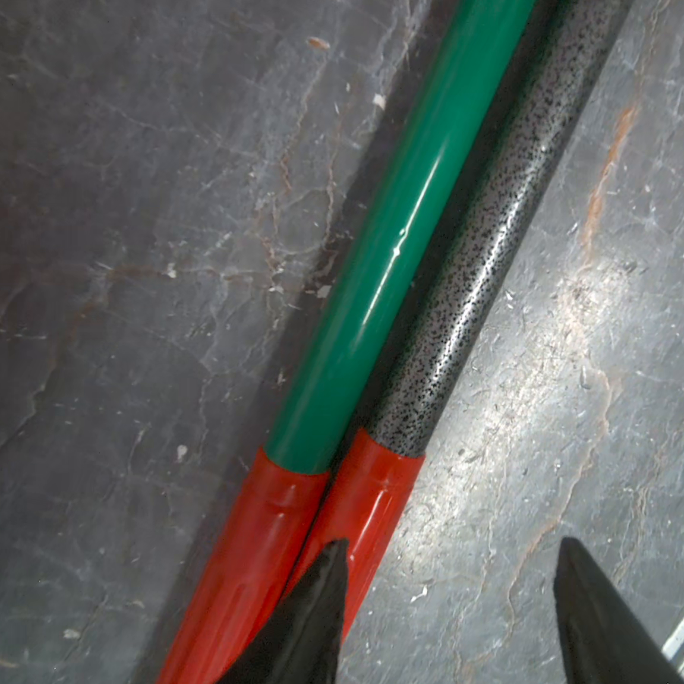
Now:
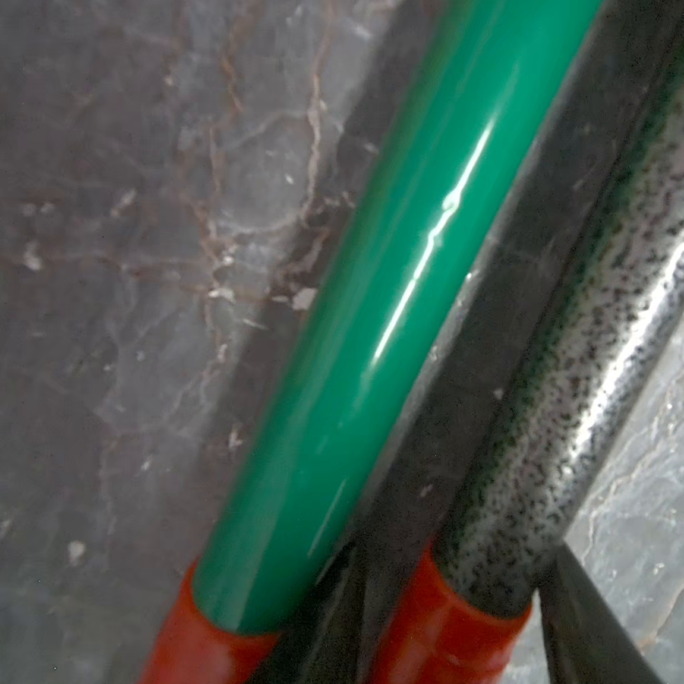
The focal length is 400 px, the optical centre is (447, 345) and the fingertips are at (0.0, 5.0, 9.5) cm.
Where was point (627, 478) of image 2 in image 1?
[529, 404]
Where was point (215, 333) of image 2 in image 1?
[272, 312]
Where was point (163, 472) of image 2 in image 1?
[237, 399]
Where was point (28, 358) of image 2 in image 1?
[164, 328]
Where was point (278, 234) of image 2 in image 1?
[309, 254]
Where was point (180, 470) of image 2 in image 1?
[248, 398]
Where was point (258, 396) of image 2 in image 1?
[296, 349]
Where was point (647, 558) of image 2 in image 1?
[548, 461]
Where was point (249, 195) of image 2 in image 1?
[293, 233]
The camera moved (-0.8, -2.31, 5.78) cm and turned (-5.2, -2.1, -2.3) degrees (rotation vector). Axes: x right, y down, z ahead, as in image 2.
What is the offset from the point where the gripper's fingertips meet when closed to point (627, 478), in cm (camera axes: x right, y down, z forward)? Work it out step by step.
Match in image 1: (529, 404)
Lens distortion: small
Without the rotation = (529, 404) rotated by (5.2, 2.1, 2.3) degrees = (542, 371)
Disparity in y = 371 − 478 = -107 px
Pixels from centre = 371 − 345 = 26 px
Depth = (focal length × move down − pixels from centre × move ahead) / disparity = (400 × (-2.31) − 26 × 5.78) / (-107) = (-924 − 150.28) / (-107) = -1074.28 / (-107) = 10.0 cm
Right of the camera ≈ 4.5 cm
Down from the camera ≈ 3.1 cm
From the fingertips = (right, down, depth) − fingertips = (4.5, 3.1, 10.0) − (0.0, 5.0, 9.5) = (4.5, -1.9, 0.5) cm
Between the fingers? maybe
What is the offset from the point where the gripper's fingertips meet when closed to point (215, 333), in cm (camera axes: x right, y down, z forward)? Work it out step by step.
Match in image 1: (272, 312)
Lens distortion: small
Without the rotation = (272, 312) rotated by (5.2, 2.1, 2.3) degrees = (289, 269)
Disparity in x = 289 − 215 = 74 px
Pixels from centre = 289 − 447 = -158 px
Depth = (focal length × move right − pixels from centre × move ahead) / disparity = (400 × (-0.8) − (-158) × 5.78) / 74 = (-320 − (-913.24)) / 74 = 593.24 / 74 = 8.0 cm
Right of the camera = (x − centre x) × depth / focal length = (215 − 447) × 8.0 / 400 = -4.6 cm
Down from the camera = (y − centre y) × depth / focal length = (333 − 345) × 8.0 / 400 = -0.2 cm
From the fingertips = (right, down, depth) − fingertips = (-4.6, -0.2, 8.0) − (0.0, 5.0, 9.5) = (-4.6, -5.2, -1.5) cm
Between the fingers? no
